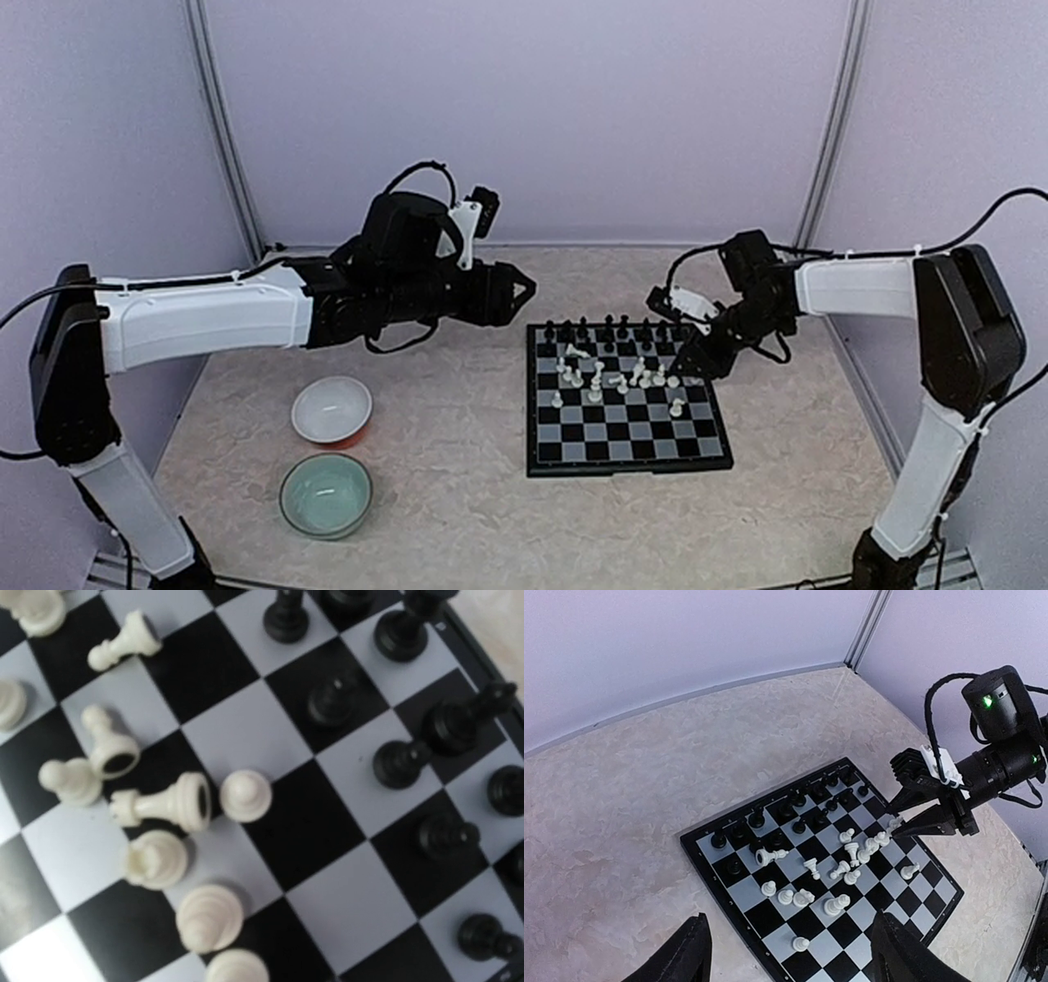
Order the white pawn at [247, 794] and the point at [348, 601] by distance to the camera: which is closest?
Should be the white pawn at [247, 794].
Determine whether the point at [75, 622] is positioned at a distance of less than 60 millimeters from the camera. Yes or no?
no
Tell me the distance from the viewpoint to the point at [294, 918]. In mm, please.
That's 126 millimeters.
